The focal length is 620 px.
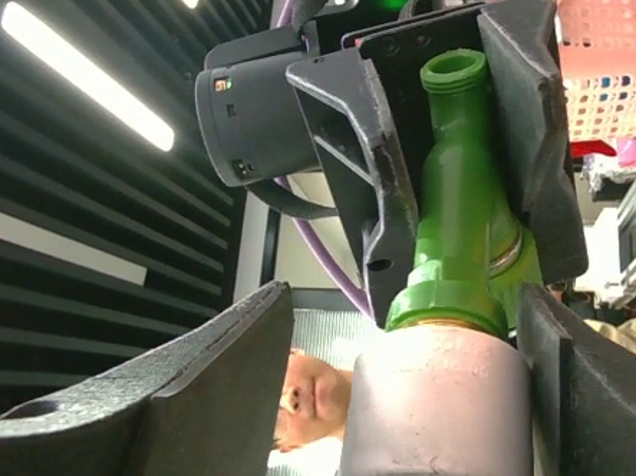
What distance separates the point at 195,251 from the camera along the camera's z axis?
3.900 metres

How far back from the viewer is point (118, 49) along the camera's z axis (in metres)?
3.119

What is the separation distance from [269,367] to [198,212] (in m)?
3.824

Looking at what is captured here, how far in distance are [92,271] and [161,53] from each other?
1.256m

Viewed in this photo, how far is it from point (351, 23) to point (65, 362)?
2.897 metres

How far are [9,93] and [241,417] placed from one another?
2.715 meters

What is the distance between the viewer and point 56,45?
2.640 m

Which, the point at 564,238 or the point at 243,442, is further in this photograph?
the point at 564,238

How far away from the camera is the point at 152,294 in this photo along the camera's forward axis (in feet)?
11.395

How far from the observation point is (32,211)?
2.620 m

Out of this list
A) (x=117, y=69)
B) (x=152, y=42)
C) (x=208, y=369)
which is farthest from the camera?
(x=152, y=42)

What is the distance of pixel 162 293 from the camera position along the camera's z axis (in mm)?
3595

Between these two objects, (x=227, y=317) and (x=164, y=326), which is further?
(x=164, y=326)

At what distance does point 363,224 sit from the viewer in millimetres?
206

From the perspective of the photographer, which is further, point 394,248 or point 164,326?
point 164,326

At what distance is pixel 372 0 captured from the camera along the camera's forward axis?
0.283 metres

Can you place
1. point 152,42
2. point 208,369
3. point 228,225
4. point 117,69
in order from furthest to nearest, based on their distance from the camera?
point 228,225, point 152,42, point 117,69, point 208,369

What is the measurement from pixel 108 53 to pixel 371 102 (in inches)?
124.48

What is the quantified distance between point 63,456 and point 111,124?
320.1 cm

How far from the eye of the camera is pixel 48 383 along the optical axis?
9.291 feet

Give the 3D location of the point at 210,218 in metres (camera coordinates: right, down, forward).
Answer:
(-0.643, -0.125, 4.006)

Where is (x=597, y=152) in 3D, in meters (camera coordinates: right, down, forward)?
(0.386, -0.118, 0.798)

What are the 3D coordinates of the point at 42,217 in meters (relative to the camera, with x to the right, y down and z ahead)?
(-1.065, -0.087, 2.649)
